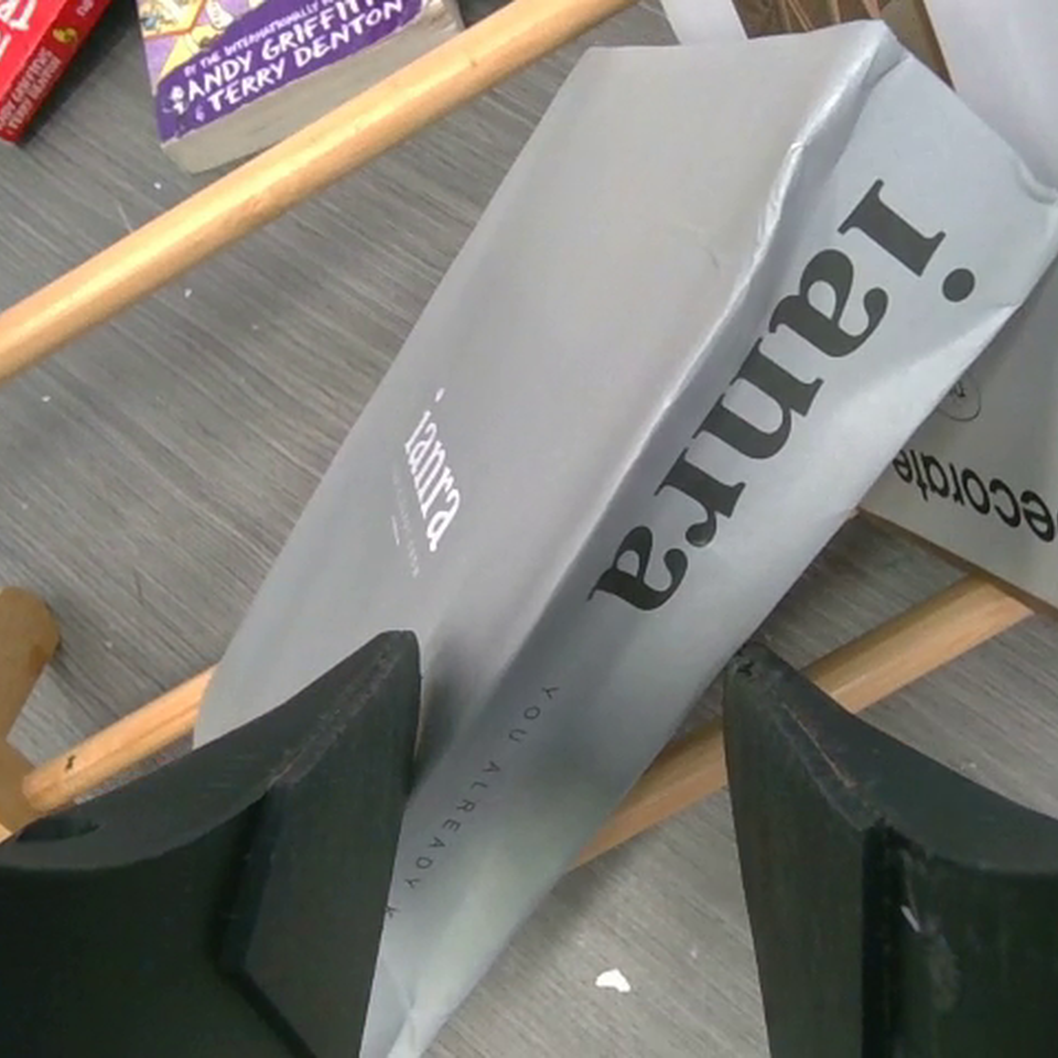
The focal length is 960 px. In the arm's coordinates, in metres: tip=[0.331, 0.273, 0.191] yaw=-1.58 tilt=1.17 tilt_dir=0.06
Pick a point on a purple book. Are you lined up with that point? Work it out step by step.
Purple book: at (256, 60)
Going straight down, the gripper lands at: (566, 656)
Error right in the picture ≈ -0.153 m
Error up in the picture ≈ 0.268 m
Picture right, in the arm's axes = (cos(yaw), sin(yaw)) = (cos(-1.58), sin(-1.58)) = (-0.009, -1.000)
Picture up, in the arm's axes = (-sin(yaw), cos(yaw)) = (1.000, -0.009)
Move = error right × picture right + error up × picture up = -0.153 × (-0.009, -1.000) + 0.268 × (1.000, -0.009) = (0.269, 0.151) m
Target = tip + move = (0.331, 0.273) + (0.269, 0.151) = (0.600, 0.424) m
Length of the move = √(0.269² + 0.151²) = 0.308 m
Lined up (within 0.02 m)? 0.308 ≥ 0.02, so no
